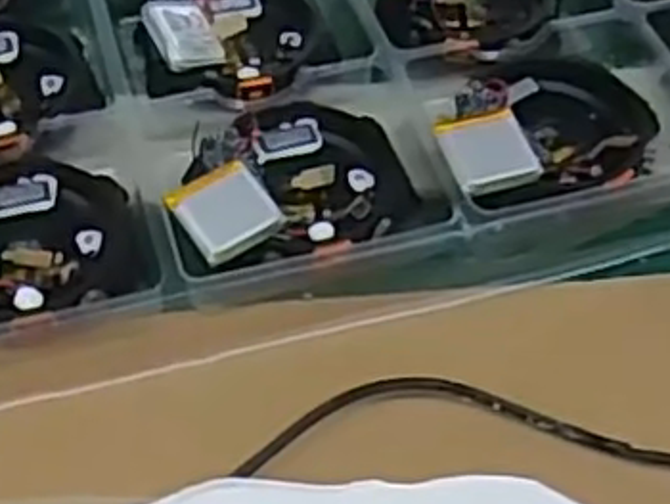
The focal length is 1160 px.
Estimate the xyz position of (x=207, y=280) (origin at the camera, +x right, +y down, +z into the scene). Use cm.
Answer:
(-2.9, 0.7, 26.8)

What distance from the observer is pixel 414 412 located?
0.26m

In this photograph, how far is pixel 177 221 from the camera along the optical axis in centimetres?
27.4

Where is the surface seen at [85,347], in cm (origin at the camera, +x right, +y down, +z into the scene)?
(-5.8, 2.2, 26.8)

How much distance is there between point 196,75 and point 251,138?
28 mm

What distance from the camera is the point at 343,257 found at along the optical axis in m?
0.28

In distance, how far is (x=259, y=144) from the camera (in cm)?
30.1

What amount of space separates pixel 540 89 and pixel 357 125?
0.176 ft

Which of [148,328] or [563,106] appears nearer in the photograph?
[148,328]

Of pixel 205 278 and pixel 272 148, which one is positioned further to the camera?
pixel 272 148

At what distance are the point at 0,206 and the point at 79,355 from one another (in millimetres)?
46

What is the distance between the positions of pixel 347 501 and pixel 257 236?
67 mm

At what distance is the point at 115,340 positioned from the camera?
270 mm

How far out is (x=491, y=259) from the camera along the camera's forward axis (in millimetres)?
286

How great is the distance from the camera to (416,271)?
0.916 feet

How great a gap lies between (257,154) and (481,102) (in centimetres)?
6.0

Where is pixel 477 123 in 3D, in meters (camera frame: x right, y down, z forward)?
(0.036, -0.033, 0.297)

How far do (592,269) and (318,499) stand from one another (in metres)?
0.10

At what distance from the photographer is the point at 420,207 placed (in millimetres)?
294

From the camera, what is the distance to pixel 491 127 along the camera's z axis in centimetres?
29.6
